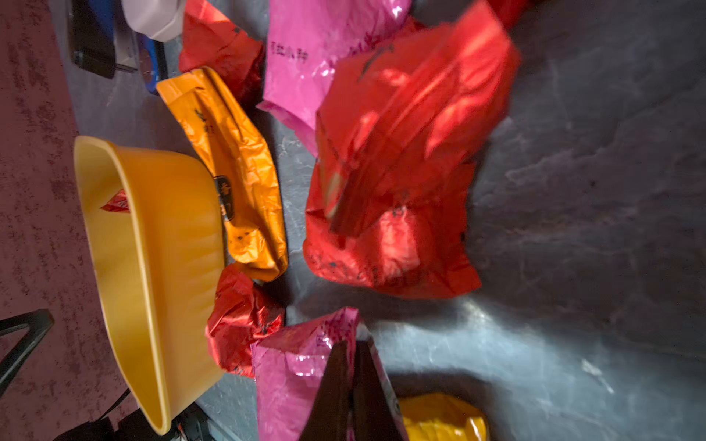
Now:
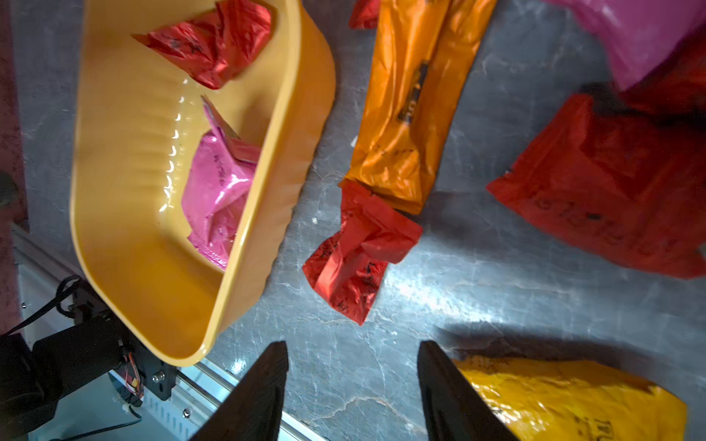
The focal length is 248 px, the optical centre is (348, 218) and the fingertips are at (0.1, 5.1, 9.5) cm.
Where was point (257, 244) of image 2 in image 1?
[178, 331]
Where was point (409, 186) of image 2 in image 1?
[265, 256]
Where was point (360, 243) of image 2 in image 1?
[221, 319]
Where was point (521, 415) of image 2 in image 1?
out of view
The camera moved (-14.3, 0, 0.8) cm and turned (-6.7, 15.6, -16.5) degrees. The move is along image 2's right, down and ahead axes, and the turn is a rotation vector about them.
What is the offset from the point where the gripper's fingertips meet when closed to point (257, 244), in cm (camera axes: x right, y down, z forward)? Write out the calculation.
In image 1: (178, 331)
Lens distortion: small
Without the rotation = (178, 331) rotated by (6.7, -15.6, 16.5) degrees = (33, 249)
Shift in x = 33 - 257 = -224 px
Pixels from centre = 33 - 348 = -315 px
Depth = (focal length · move right - pixels from centre · move ahead) / shift = (248 · (-14.3) - (-315) · 0.8) / (-224) = (-3546.4 - (-252)) / (-224) = -3294.4 / (-224) = 14.7 cm
Right of the camera = (x - centre x) · depth / focal length = (257 - 348) · 14.7 / 248 = -5.4 cm
Down from the camera = (y - centre y) · depth / focal length = (244 - 218) · 14.7 / 248 = 1.5 cm
From the fingertips = (right, down, depth) - fingertips = (-5.4, 1.5, 14.7) - (0.1, 5.1, 9.5) = (-5.5, -3.6, 5.2) cm
Would the fingertips close on that exact spot? no
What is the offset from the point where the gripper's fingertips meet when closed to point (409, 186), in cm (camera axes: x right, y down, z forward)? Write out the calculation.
In image 1: (265, 256)
Lens distortion: small
Without the rotation = (265, 256) rotated by (6.7, -15.6, 16.5) degrees = (177, 191)
Shift in x = 177 - 409 = -232 px
Pixels from centre = 177 - 348 = -171 px
Depth = (focal length · move right - pixels from centre · move ahead) / shift = (248 · (-14.3) - (-171) · 0.8) / (-232) = (-3546.4 - (-136.8)) / (-232) = -3409.6 / (-232) = 14.7 cm
Right of the camera = (x - centre x) · depth / focal length = (409 - 348) · 14.7 / 248 = 3.6 cm
Down from the camera = (y - centre y) · depth / focal length = (186 - 218) · 14.7 / 248 = -1.9 cm
From the fingertips = (right, down, depth) - fingertips = (3.6, -1.9, 14.7) - (0.1, 5.1, 9.5) = (3.5, -7.0, 5.2) cm
Would the fingertips close on that exact spot? no
